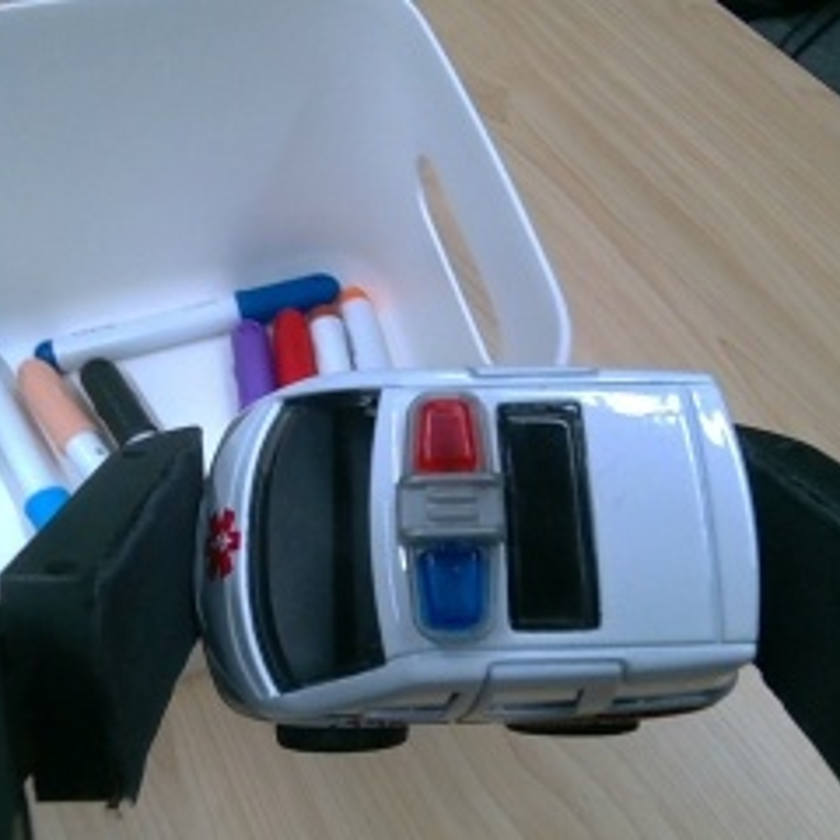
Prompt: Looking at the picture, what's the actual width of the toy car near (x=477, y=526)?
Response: 3.7 centimeters

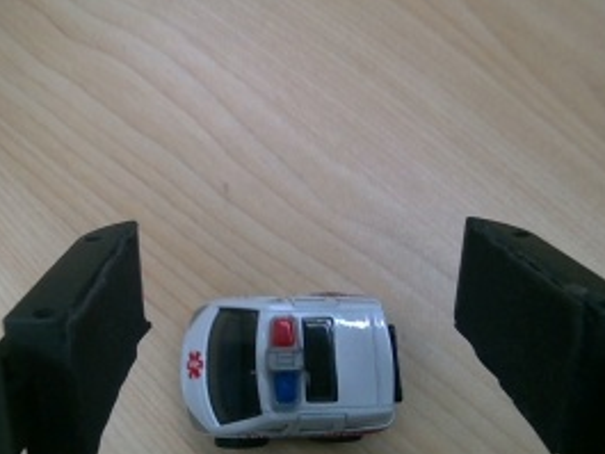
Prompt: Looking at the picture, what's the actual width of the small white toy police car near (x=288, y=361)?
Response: 3.6 centimeters

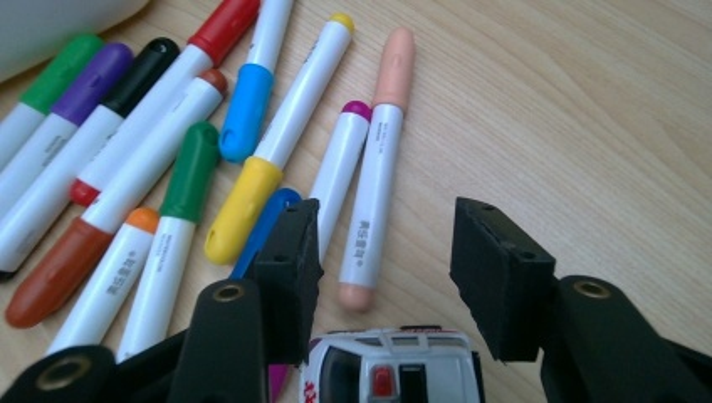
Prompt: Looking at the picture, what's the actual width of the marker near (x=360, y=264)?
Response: 1.3 centimeters

